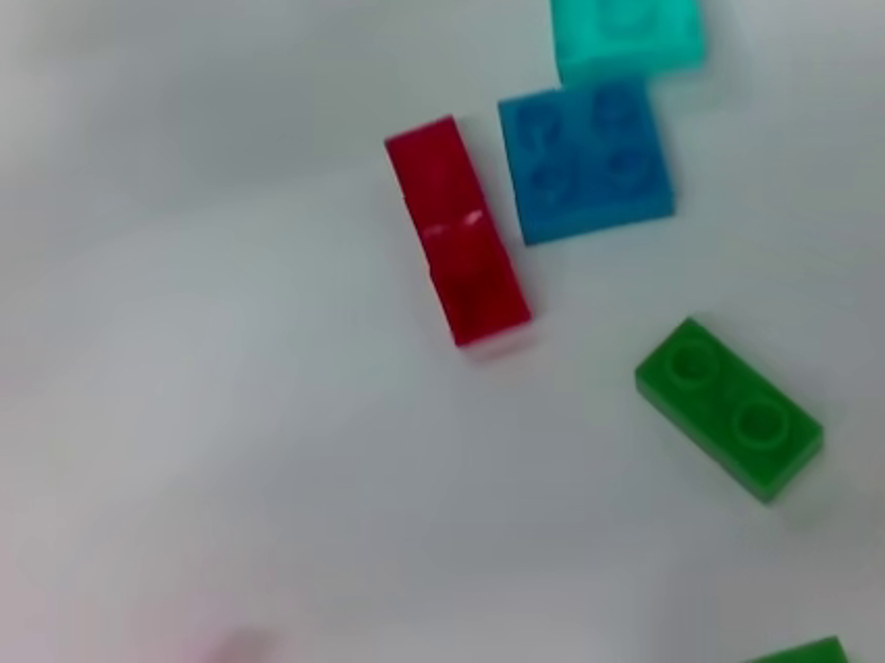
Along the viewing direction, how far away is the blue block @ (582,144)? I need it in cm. Maybe 26.2 cm.
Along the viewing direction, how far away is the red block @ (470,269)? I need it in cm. Maybe 25.2 cm.
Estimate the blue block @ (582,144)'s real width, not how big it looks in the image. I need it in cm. The blue block @ (582,144): about 3.1 cm.
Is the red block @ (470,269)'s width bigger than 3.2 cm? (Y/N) N.
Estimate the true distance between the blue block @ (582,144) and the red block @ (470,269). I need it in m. Around 0.036 m, point to point.
